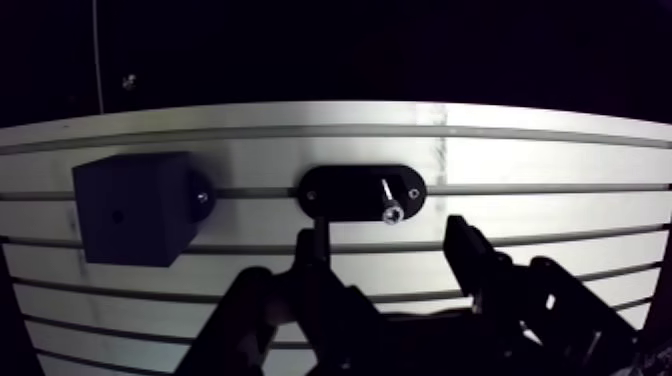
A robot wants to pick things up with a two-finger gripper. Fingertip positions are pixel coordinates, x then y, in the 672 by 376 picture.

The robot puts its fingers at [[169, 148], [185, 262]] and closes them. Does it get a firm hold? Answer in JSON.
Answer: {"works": true}

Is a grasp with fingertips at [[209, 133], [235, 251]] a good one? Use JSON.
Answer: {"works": false, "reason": "misses"}

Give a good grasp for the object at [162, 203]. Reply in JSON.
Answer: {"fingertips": [[148, 149], [179, 261]]}

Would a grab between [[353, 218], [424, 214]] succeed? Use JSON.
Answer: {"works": true}

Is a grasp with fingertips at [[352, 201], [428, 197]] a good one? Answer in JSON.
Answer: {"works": true}

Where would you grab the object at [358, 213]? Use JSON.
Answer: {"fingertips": [[372, 239], [377, 157]]}

